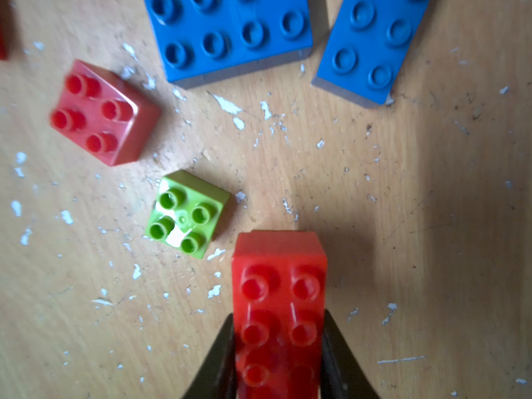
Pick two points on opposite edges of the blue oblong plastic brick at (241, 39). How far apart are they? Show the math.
Physical span ≈ 6.4 cm
Edge pixels: (155, 39), (312, 39)
Apparent span = 312 - 155 = 157 px
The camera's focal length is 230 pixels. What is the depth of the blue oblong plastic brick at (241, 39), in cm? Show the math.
Depth = focal length * physical span / apparent span = 230 * 6.4 / 157 = 9.4 cm
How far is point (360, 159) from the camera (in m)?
0.121
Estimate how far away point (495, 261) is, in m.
0.134
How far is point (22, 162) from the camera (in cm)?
12.6
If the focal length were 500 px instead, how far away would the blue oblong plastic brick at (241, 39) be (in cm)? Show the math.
Depth = focal length * physical span / apparent span = 500 * 6.4 / 157 = 20.4 cm
